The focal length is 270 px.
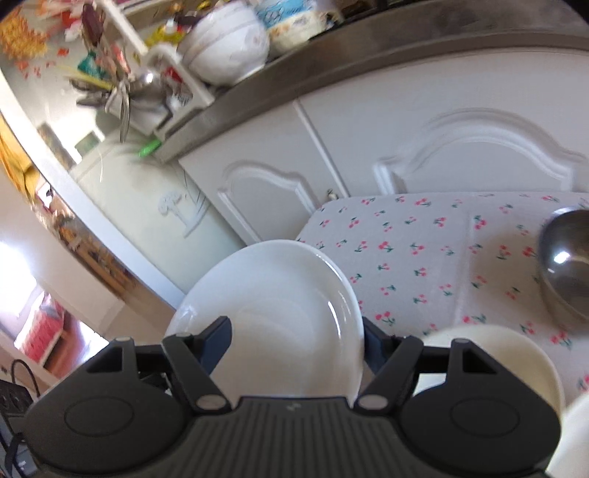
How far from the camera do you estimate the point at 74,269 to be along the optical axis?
176.8 cm

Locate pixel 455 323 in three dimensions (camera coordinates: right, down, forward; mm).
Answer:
(111, 46, 162)

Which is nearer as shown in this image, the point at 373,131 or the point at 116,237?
the point at 373,131

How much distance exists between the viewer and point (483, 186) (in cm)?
22.9

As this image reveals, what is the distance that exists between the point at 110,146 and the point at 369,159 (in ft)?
1.824

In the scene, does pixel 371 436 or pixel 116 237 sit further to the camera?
pixel 116 237

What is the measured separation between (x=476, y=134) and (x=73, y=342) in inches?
156.60

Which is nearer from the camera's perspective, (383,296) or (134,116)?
(383,296)

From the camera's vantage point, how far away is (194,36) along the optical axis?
22.7cm

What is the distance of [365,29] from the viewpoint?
6.16 inches

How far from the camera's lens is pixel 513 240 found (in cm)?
17.3

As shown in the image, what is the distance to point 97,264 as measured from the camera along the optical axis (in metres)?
2.004

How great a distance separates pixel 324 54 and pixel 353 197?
6.97 inches

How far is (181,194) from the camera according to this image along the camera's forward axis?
0.630m

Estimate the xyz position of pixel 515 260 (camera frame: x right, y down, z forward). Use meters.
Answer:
(0.171, 0.003, 0.162)

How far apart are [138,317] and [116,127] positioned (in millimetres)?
1883

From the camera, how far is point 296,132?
0.318 m

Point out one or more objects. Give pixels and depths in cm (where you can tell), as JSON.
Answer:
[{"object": "steel bowl", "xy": [567, 265]}, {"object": "cream bowl", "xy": [491, 350]}, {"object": "cherry-print tablecloth", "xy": [405, 243], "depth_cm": 23.7}]
